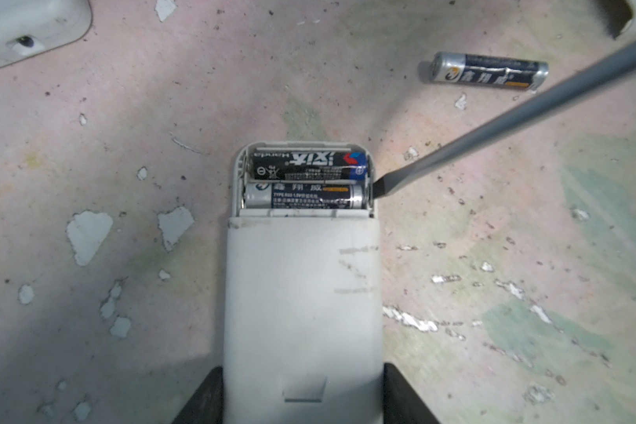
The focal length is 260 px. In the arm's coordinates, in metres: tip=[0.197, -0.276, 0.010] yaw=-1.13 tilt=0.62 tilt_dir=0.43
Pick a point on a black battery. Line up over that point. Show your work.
Black battery: pixel (308, 166)
Going straight down, the gripper lands at: (298, 377)
Offset right in the picture ≈ 0.003 m
Offset up in the picture ≈ 0.069 m
Picture right, in the arm's axes = (cos(yaw), sin(yaw)) = (cos(-1.13), sin(-1.13)) = (0.427, -0.904)
Picture up, in the arm's axes = (-sin(yaw), cos(yaw)) = (0.904, 0.427)
Move = offset right · picture right + offset up · picture up = 0.003 · (0.427, -0.904) + 0.069 · (0.904, 0.427) = (0.064, 0.027) m
New position = tip + move = (0.197, -0.276) + (0.064, 0.027) = (0.261, -0.249) m
Length of the move = √(0.064² + 0.027²) = 0.069 m
Lined up before moving (within 0.02 m)? 0.069 ≥ 0.02, so no
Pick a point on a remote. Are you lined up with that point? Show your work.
Remote: pixel (302, 293)
Going straight down, the gripper lands at: (298, 377)
Offset right in the picture ≈ 0.001 m
Offset up in the picture ≈ 0.027 m
Picture right, in the arm's axes = (cos(yaw), sin(yaw)) = (cos(-1.13), sin(-1.13)) = (0.427, -0.904)
Picture up, in the arm's axes = (-sin(yaw), cos(yaw)) = (0.904, 0.427)
Move = offset right · picture right + offset up · picture up = 0.001 · (0.427, -0.904) + 0.027 · (0.904, 0.427) = (0.025, 0.011) m
New position = tip + move = (0.197, -0.276) + (0.025, 0.011) = (0.222, -0.265) m
Length of the move = √(0.025² + 0.011²) = 0.027 m
Lined up (within 0.02 m)? 0.027 ≥ 0.02, so no
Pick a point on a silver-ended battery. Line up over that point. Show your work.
Silver-ended battery: pixel (303, 197)
Going straight down, the gripper lands at: (298, 377)
Offset right in the picture ≈ 0.001 m
Offset up in the picture ≈ 0.058 m
Picture right, in the arm's axes = (cos(yaw), sin(yaw)) = (cos(-1.13), sin(-1.13)) = (0.427, -0.904)
Picture up, in the arm's axes = (-sin(yaw), cos(yaw)) = (0.904, 0.427)
Move = offset right · picture right + offset up · picture up = 0.001 · (0.427, -0.904) + 0.058 · (0.904, 0.427) = (0.053, 0.024) m
New position = tip + move = (0.197, -0.276) + (0.053, 0.024) = (0.250, -0.252) m
Length of the move = √(0.053² + 0.024²) = 0.058 m
Lined up before moving (within 0.02 m)? 0.058 ≥ 0.02, so no
